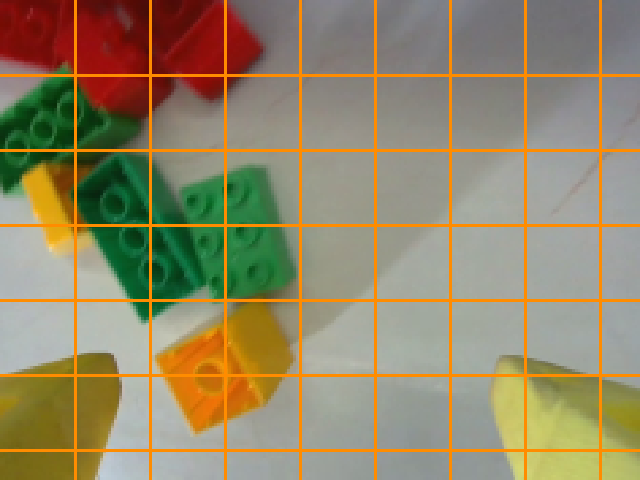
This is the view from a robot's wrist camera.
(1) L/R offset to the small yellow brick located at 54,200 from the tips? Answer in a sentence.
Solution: My estimate is 0.100m left.
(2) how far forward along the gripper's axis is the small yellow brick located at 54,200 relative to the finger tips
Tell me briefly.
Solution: About 0.081m.
